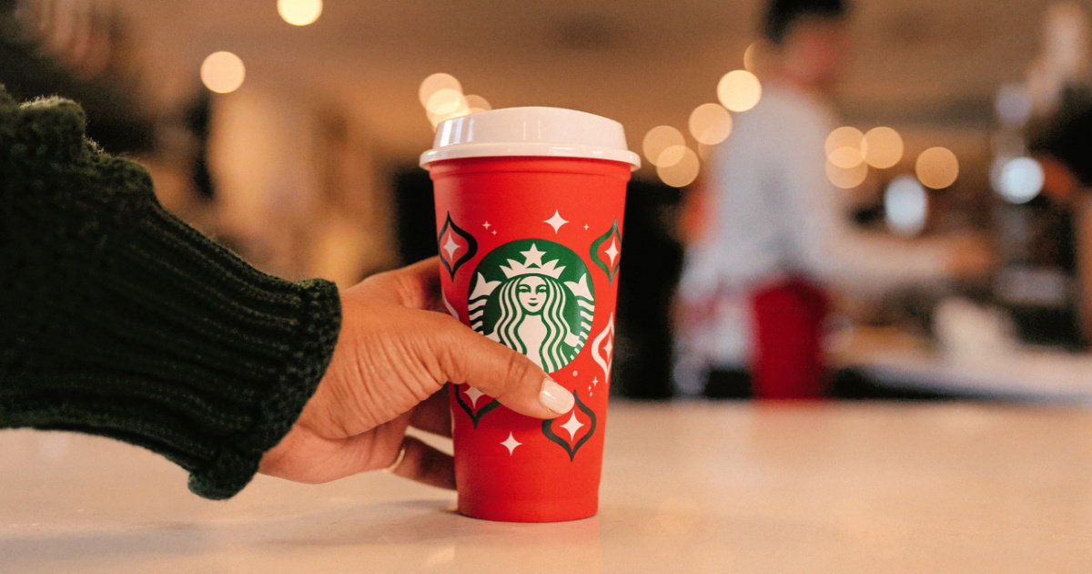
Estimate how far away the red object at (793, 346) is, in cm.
215.4
